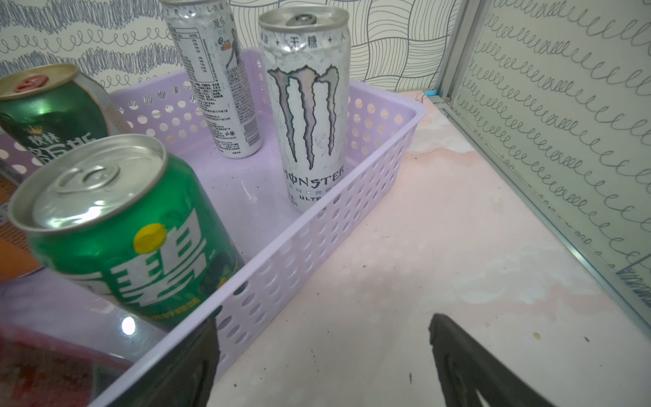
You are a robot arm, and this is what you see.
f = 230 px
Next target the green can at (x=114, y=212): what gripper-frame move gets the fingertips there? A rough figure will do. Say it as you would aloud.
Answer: seventy-nine millimetres left, forty-five millimetres up, eleven millimetres forward
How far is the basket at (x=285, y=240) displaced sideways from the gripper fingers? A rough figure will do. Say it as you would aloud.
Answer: nineteen millimetres left
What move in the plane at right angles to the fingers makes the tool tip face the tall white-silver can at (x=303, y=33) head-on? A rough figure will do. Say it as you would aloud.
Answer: eleven millimetres left, one hundred seven millimetres up
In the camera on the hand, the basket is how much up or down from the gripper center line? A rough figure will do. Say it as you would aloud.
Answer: nineteen millimetres up
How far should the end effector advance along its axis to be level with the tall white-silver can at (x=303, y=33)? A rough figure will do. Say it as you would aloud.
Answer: eighty-one millimetres
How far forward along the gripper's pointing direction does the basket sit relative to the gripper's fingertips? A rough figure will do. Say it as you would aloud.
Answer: thirty-two millimetres
